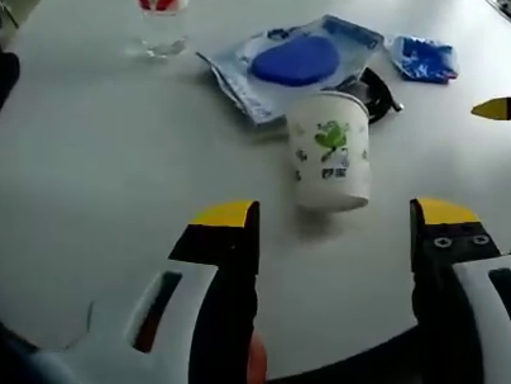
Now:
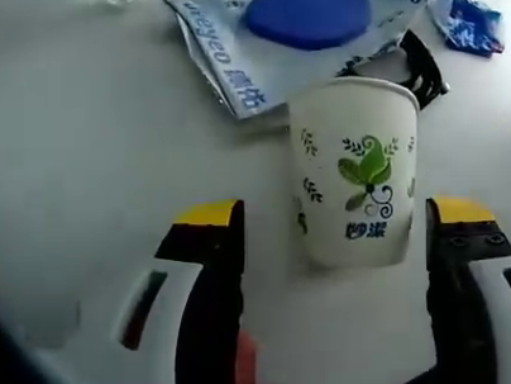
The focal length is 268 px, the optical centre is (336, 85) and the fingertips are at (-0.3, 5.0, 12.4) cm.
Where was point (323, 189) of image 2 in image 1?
[307, 152]
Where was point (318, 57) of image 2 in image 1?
[301, 89]
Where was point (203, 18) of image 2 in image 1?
[225, 68]
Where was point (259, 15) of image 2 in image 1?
[261, 66]
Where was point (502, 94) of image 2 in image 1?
[452, 110]
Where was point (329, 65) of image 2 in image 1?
[309, 93]
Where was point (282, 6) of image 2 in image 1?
[276, 60]
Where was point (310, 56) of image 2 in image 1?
[296, 89]
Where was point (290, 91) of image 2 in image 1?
[286, 106]
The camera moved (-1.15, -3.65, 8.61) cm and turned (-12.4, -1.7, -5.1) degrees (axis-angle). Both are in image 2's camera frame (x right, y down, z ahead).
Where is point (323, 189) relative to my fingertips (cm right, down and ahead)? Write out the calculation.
Same point in image 1: (307, 152)
Lens distortion: small
Corrected for the turn = (307, 152) rotated by (12.4, 1.7, 5.1) degrees = (313, 90)
Shift in y = 90 - 189 = -99 px
Pixels from centre = 90 - 85 = 5 px
Depth = (focal length · move down - pixels from centre · move ahead) / shift = (268 · (-3.65) - 5 · 8.61) / (-99) = (-978.2 - 43.05) / (-99) = -1021.25 / (-99) = 10.3 cm
Right of the camera ≈ -0.5 cm
Down from the camera ≈ 4.2 cm
From the fingertips = (right, down, depth) - fingertips = (-0.5, 4.2, 10.3) - (-0.3, 5.0, 12.4) = (-0.2, -0.8, -2.1) cm
Between the fingers? yes
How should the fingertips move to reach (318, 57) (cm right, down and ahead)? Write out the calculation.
Same point in image 1: (301, 89)
Lens distortion: small
Corrected for the turn = (301, 89) rotated by (12.4, 1.7, 5.1) degrees = (311, 28)
Shift in y = 28 - 57 = -29 px
Pixels from centre = 28 - 85 = -57 px
Depth = (focal length · move down - pixels from centre · move ahead) / shift = (268 · (-3.65) - (-57) · 8.61) / (-29) = (-978.2 - (-490.77)) / (-29) = -487.43 / (-29) = 16.8 cm
Right of the camera = (x - centre x) · depth / focal length = (318 - 336) · 16.8 / 268 = -1.1 cm
Down from the camera = (y - centre y) · depth / focal length = (57 - 85) · 16.8 / 268 = -1.8 cm
From the fingertips = (right, down, depth) - fingertips = (-1.1, -1.8, 16.8) - (-0.3, 5.0, 12.4) = (-0.8, -6.8, 4.4) cm
Between the fingers? no
